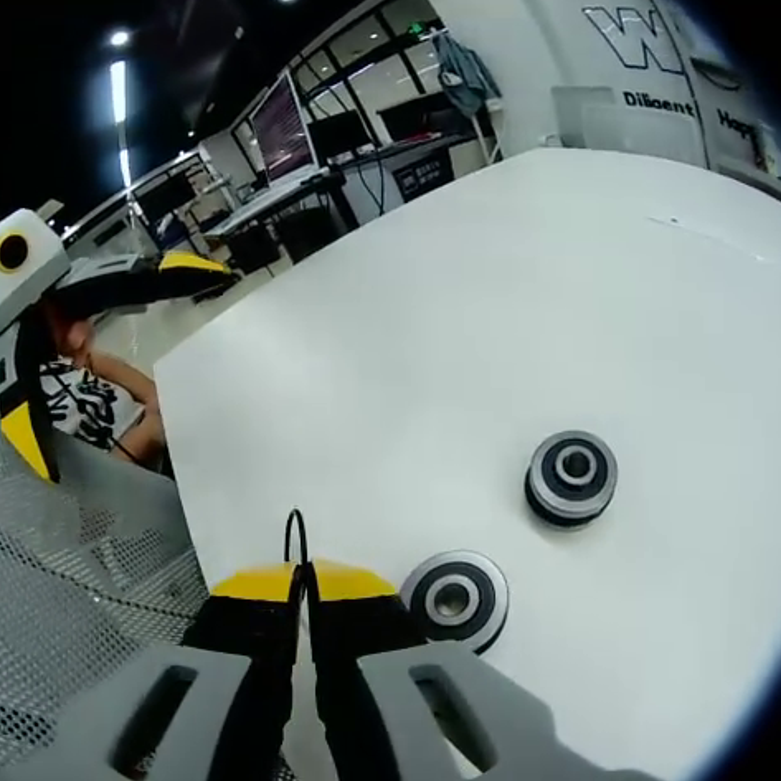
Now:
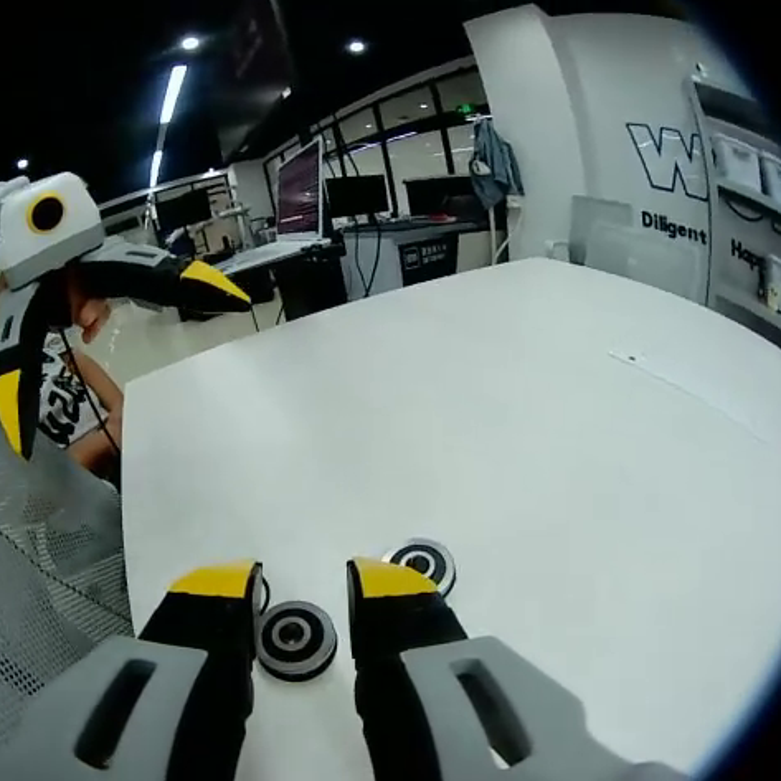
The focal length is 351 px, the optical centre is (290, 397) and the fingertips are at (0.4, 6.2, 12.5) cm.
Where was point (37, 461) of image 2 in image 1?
[70, 482]
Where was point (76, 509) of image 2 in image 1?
[136, 512]
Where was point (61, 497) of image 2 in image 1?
[118, 504]
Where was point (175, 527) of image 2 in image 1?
[241, 505]
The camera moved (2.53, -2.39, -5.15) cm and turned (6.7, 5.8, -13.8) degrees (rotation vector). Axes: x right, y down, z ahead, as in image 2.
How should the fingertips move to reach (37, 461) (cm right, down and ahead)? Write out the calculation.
Same point in image 1: (70, 482)
Lens distortion: too large to triangulate
Depth: about 23.3 cm
Right of the camera: about -21.2 cm
Down from the camera: about 5.3 cm
Offset = (right, down, depth) - fingertips = (-21.2, 5.3, 23.3) - (0.4, 6.2, 12.5) = (-21.6, -0.9, 10.8) cm
Would the fingertips close on that exact spot? no
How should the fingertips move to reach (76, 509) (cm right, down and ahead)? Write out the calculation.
Same point in image 1: (136, 512)
Lens distortion: too large to triangulate
Depth: about 24.4 cm
Right of the camera: about -18.0 cm
Down from the camera: about 9.4 cm
Offset = (right, down, depth) - fingertips = (-18.0, 9.4, 24.4) - (0.4, 6.2, 12.5) = (-18.4, 3.2, 11.9) cm
Would the fingertips close on that exact spot? no
